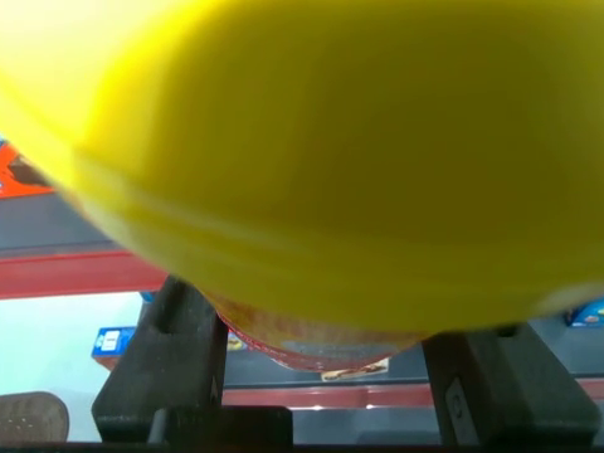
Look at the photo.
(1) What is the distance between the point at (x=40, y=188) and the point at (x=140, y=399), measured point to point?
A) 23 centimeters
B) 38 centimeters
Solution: B) 38 centimeters
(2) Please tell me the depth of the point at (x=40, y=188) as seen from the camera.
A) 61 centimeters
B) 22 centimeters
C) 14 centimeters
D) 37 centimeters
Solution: D) 37 centimeters
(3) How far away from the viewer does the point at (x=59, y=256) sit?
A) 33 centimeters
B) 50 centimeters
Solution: A) 33 centimeters
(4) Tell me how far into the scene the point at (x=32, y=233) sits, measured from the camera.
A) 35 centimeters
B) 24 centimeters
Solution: A) 35 centimeters
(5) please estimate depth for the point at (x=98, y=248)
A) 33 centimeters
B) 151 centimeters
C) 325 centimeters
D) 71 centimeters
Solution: A) 33 centimeters
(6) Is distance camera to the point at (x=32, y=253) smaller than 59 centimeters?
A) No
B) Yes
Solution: B) Yes
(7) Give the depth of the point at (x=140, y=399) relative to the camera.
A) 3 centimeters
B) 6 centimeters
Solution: B) 6 centimeters
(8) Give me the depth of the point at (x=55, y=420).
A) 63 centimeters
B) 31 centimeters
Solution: B) 31 centimeters
